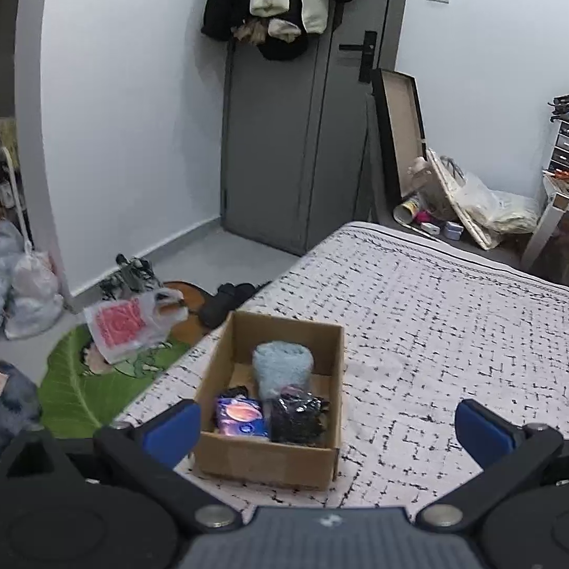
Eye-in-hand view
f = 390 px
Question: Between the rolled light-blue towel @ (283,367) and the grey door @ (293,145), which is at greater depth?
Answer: grey door

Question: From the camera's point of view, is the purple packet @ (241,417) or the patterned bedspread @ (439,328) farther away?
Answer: patterned bedspread

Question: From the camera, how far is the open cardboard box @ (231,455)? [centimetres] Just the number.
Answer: 37

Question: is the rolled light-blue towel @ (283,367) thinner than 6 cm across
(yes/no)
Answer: no

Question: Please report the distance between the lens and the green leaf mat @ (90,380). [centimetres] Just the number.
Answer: 102

